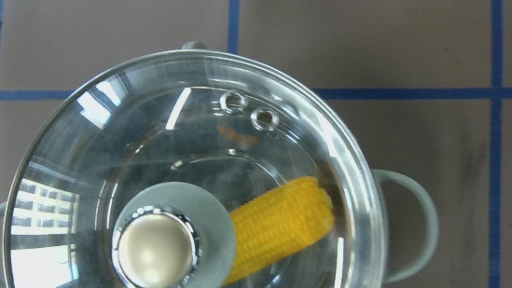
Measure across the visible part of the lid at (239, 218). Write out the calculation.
True size ≈ 23.9 cm
Endpoints: (6, 218), (381, 218)
Size in pixels = 381 - 6 = 375 px
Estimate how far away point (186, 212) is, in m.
0.226
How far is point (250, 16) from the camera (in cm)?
41.0
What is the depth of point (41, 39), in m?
0.429
